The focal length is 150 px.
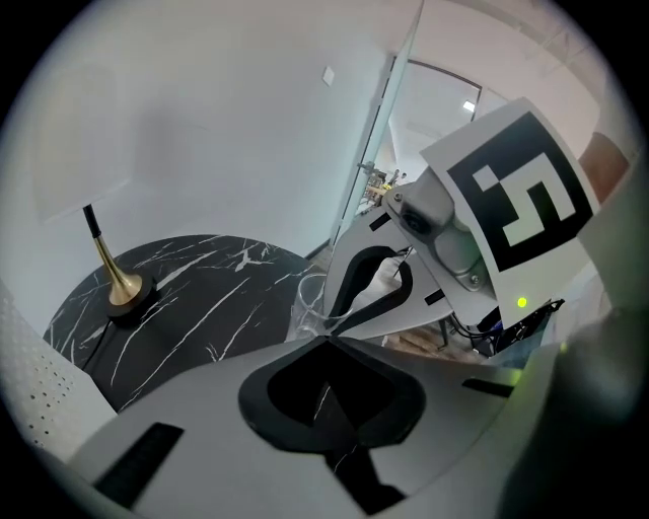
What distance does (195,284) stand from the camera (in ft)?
0.876

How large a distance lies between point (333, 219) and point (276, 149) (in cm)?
91.5

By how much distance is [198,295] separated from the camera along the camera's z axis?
9.90 inches

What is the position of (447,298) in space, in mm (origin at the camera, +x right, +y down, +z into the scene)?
(94, 29, 97)

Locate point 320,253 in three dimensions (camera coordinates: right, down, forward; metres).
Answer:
(-0.042, -0.071, 1.568)

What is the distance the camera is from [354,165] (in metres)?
1.298

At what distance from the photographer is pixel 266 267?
1.225ft

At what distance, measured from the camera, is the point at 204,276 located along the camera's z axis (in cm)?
29.1

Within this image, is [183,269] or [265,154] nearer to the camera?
[183,269]

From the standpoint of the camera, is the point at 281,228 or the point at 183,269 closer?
the point at 183,269

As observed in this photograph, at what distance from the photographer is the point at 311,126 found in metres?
0.630

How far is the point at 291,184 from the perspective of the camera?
750 millimetres

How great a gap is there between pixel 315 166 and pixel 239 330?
3.044 feet

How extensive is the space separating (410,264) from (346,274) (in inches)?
2.10

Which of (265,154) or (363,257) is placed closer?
(363,257)

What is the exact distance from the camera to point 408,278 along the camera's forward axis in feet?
0.369

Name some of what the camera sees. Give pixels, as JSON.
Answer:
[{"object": "black stick", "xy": [125, 288]}, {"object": "cup", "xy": [307, 303]}]

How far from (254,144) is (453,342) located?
2123mm
